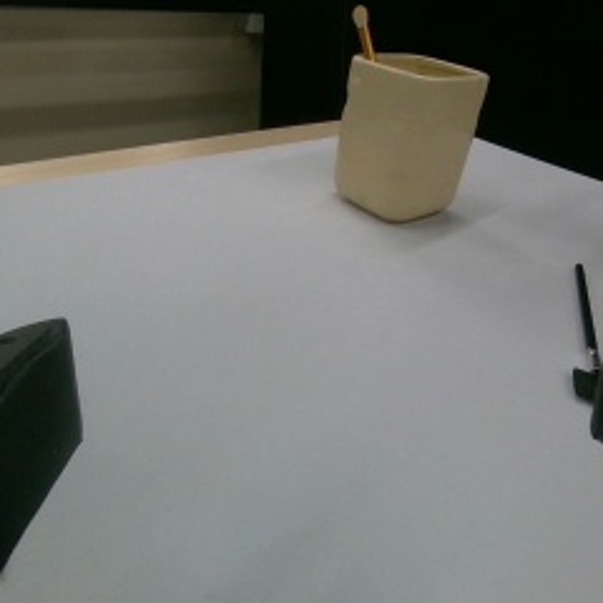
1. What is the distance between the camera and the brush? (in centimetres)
~33 centimeters
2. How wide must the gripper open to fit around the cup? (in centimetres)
~10 centimeters
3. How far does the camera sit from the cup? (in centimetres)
~38 centimeters
